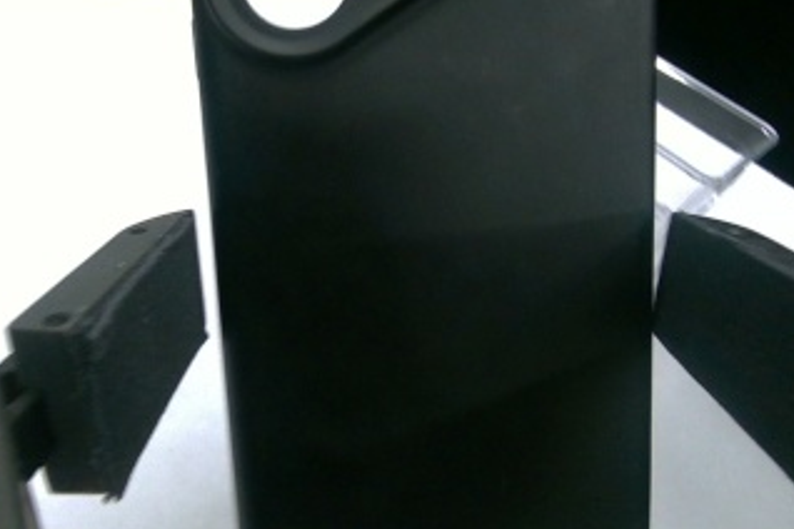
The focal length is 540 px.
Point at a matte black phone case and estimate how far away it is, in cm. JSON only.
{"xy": [428, 128], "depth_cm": 8.7}
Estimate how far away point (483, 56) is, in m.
0.087
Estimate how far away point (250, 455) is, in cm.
8.9
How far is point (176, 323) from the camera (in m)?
0.083
